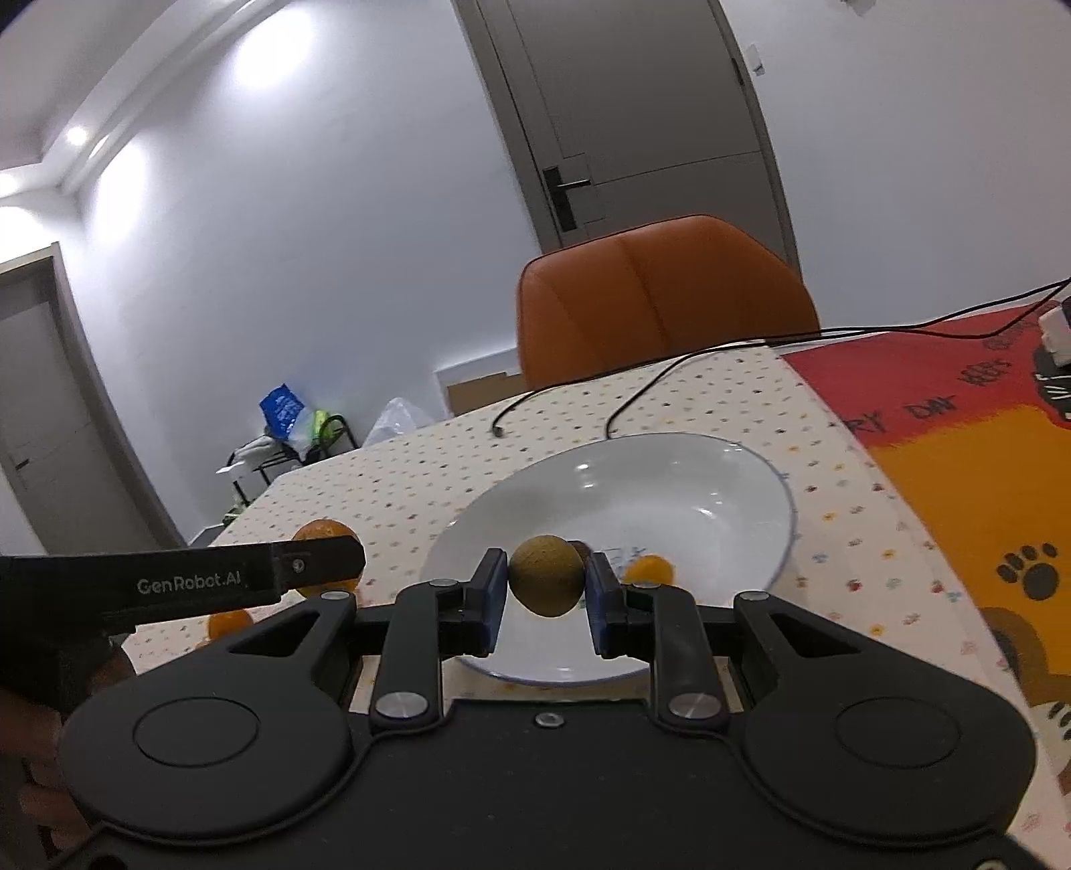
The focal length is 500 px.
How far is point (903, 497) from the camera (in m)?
0.256
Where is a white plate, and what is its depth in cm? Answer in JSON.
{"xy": [704, 502], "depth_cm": 30.0}
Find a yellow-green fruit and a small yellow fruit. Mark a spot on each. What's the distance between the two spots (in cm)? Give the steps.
Yellow-green fruit: pixel (544, 566), depth ≈ 13.2 cm
Small yellow fruit: pixel (652, 569), depth ≈ 24.6 cm
Difference across the image ≈ 6.2 cm
Depth difference = 24.6 - 13.2 = 11.4 cm
Total distance = sqrt(difference across the image^2 + depth difference^2) = sqrt(6.2^2 + 11.4^2) = 13.0 cm
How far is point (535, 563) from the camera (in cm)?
13.3
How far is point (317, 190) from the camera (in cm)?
163.4
